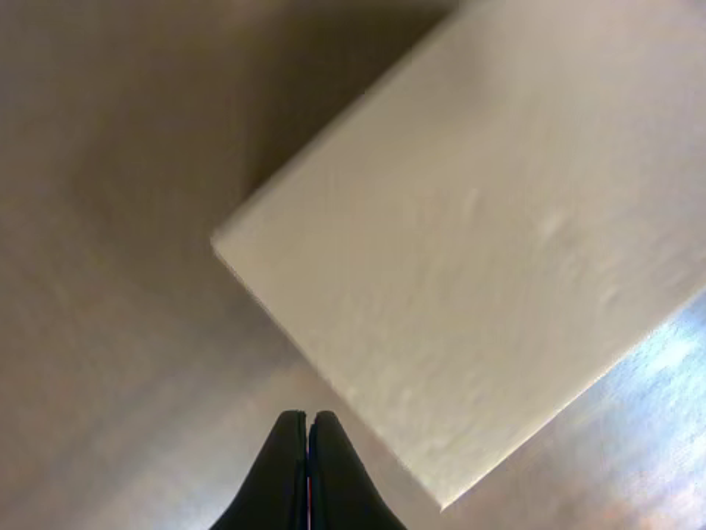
Quick check: how far is point 489,86 from point 393,251?
a. 7.1 cm
b. 0.7 cm
c. 1.6 cm
d. 3.4 cm
Answer:
a.
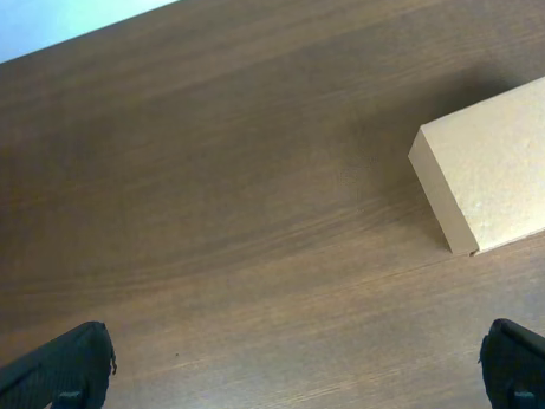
Quick check: how far is point 465,40 from point 49,389?
a. 27.2 cm
b. 57.2 cm
Answer:
b.
